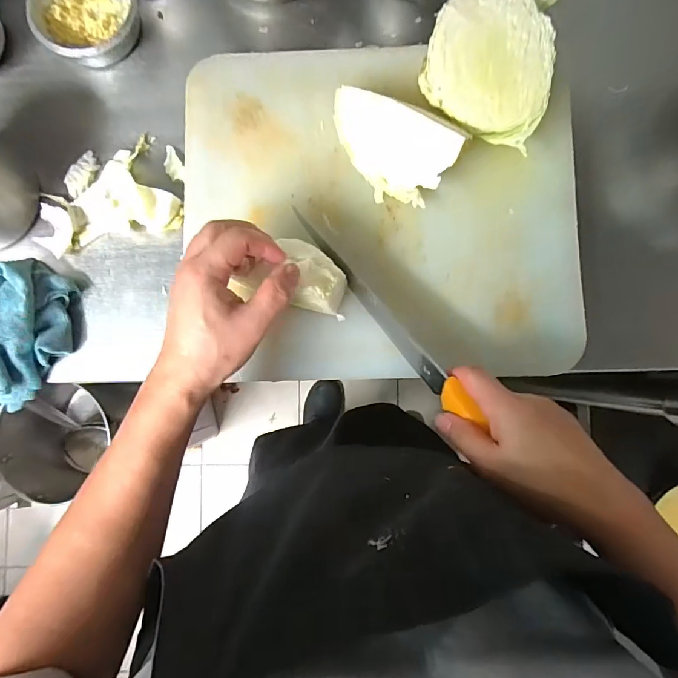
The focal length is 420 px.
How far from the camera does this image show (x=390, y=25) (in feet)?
1.627

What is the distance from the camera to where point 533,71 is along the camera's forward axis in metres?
0.373

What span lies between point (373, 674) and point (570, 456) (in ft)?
0.587

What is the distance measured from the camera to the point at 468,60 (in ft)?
1.213

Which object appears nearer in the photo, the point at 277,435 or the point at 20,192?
the point at 20,192

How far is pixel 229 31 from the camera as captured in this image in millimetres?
481

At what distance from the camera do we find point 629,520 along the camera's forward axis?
257mm

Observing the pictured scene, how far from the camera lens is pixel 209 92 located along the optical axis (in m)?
0.436

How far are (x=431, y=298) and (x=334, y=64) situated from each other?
0.259 metres

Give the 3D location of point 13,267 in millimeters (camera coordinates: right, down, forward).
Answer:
(-333, -73, 427)

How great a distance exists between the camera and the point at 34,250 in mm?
465

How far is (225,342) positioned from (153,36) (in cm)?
41.5

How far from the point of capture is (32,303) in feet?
1.386

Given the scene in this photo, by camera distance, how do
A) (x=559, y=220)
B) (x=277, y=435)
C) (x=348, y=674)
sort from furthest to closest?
(x=277, y=435) > (x=559, y=220) > (x=348, y=674)

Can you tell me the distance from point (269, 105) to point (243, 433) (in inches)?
42.15

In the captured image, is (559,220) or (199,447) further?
(199,447)

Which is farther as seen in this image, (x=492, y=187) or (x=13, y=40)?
(x=13, y=40)

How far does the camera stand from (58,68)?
48.0cm

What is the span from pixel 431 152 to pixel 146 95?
1.111 ft

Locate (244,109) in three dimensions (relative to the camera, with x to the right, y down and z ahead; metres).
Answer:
(-0.098, -0.239, 0.435)

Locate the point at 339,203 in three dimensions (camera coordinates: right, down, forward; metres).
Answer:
(0.000, -0.138, 0.424)

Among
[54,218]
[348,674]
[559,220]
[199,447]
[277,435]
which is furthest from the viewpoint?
[199,447]

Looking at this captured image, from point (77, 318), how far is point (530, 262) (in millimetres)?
480
